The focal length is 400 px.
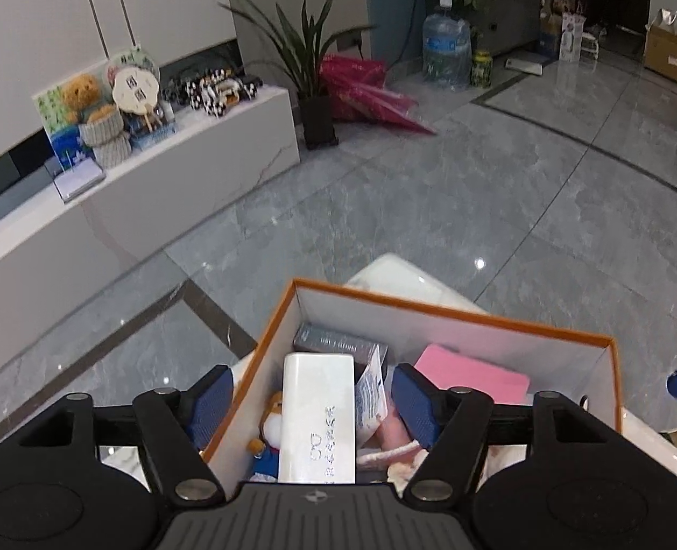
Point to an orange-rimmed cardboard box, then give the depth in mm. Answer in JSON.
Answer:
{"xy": [448, 319], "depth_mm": 322}

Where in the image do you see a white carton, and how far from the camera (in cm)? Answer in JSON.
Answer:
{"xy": [319, 413], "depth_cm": 29.5}

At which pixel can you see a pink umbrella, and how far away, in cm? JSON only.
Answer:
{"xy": [367, 90], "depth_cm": 146.6}

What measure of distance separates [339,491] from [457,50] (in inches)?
86.32

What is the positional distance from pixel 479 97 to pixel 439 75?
0.253 meters

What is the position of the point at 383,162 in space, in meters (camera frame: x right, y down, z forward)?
(0.170, -0.417, 1.451)

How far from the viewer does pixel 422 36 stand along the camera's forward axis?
6.111ft

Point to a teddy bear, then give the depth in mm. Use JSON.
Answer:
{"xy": [79, 93], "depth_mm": 898}

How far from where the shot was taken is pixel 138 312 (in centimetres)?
103.8

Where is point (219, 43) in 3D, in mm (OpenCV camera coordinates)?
(-425, -858, 1256)

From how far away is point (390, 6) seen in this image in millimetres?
1752

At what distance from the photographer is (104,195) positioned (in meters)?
0.986

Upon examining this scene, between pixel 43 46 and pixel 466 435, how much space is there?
1.358 m

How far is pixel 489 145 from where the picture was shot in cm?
149.4

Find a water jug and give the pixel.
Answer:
(445, 50)

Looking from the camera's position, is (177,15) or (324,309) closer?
(324,309)

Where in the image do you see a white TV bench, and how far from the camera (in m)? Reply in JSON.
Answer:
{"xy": [184, 155], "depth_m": 1.125}

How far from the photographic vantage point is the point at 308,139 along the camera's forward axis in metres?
1.550

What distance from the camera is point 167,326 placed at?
992mm

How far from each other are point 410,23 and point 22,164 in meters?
2.017

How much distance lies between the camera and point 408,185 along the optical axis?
1.335 metres

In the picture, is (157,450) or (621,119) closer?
(157,450)
